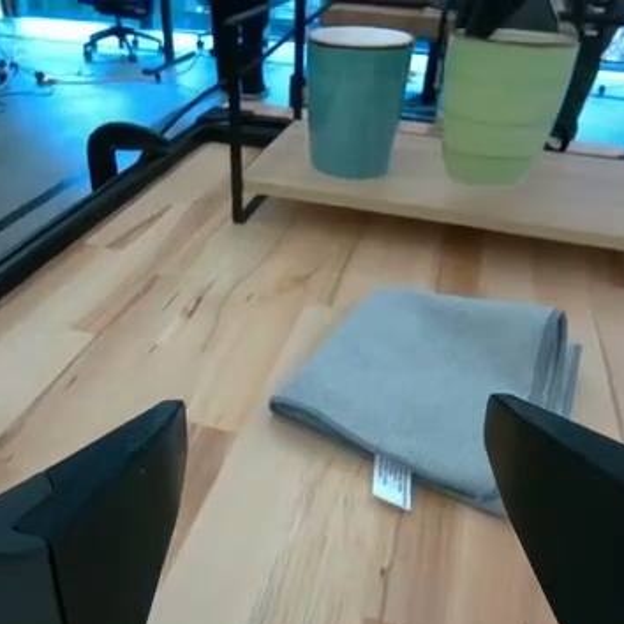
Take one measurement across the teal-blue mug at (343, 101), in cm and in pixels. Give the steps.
Physical size ≈ 8.2 cm
Opposite edges: (309, 99), (400, 105)
Apparent size = √((400 − 309)² + (105 − 99)²) = 91 px
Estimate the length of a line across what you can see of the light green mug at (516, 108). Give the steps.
Physical size ≈ 8.8 cm
Opposite edges: (443, 102), (557, 112)
Apparent size = √((557 − 443)² + (112 − 102)²) = 114 px
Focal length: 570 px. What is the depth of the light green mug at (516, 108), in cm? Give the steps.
Depth = focal length × physical size ÷ apparent size = 570 × 8.8 ÷ 114 = 44.0 cm
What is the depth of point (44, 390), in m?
0.366
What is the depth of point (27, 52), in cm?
464.0
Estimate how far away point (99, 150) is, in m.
0.660
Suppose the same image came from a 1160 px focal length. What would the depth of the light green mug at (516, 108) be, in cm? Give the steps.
Depth = focal length × physical size ÷ apparent size = 1160 × 8.8 ÷ 114 = 89.5 cm
